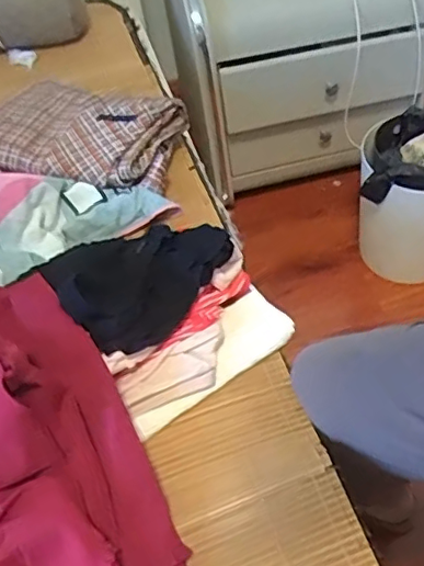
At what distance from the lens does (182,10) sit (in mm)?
1432

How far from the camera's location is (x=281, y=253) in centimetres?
129.4

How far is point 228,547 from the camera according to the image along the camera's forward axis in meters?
0.526

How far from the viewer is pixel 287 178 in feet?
4.484

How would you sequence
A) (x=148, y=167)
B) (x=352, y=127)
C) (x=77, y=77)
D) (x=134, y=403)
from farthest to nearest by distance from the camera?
(x=352, y=127), (x=77, y=77), (x=148, y=167), (x=134, y=403)

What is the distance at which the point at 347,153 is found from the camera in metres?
1.321

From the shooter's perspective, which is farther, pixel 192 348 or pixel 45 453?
pixel 192 348

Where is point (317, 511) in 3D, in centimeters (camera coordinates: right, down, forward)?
(9.2, 20.0, 53.1)

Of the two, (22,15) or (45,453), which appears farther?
(22,15)

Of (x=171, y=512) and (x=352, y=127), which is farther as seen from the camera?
(x=352, y=127)

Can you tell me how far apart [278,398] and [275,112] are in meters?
0.698

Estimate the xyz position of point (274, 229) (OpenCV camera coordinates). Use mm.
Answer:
(134, -112, 1297)

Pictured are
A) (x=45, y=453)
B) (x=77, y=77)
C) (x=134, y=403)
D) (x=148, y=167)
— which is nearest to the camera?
(x=45, y=453)

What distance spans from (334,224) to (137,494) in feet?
2.928

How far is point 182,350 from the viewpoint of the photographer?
2.027ft

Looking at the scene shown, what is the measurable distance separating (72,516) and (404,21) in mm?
1009

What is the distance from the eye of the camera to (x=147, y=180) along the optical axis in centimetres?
78.4

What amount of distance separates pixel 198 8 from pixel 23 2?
0.288 metres

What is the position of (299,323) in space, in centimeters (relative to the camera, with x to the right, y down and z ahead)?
(17.3, 7.8, 119.6)

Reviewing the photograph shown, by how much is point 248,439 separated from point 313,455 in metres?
0.066

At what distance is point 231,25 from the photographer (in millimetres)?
1074

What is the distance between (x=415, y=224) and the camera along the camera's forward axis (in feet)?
3.590

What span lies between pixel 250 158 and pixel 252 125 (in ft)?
0.312
